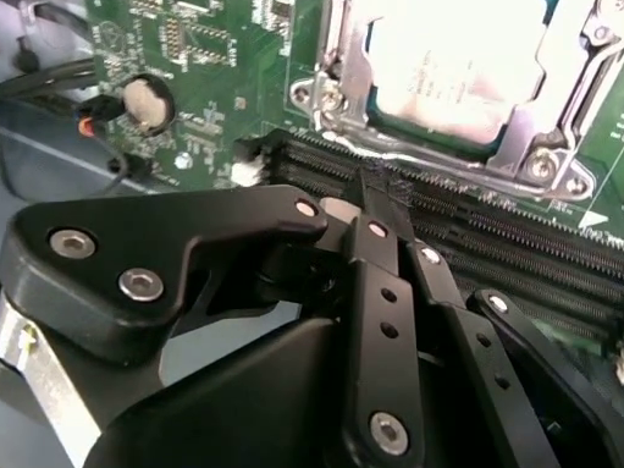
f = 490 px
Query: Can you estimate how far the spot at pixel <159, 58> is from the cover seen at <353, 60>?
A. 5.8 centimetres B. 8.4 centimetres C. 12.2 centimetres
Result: B.
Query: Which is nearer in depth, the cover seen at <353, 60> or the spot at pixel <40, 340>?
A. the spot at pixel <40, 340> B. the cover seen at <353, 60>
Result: A.
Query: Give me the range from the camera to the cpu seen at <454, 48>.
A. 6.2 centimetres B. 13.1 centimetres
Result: B.
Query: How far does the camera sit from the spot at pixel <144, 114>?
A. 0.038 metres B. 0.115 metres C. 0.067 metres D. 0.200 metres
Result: D.
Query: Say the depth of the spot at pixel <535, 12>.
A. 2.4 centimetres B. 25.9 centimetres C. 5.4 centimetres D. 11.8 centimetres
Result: D.
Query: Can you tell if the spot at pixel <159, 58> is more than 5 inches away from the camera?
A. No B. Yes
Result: B.
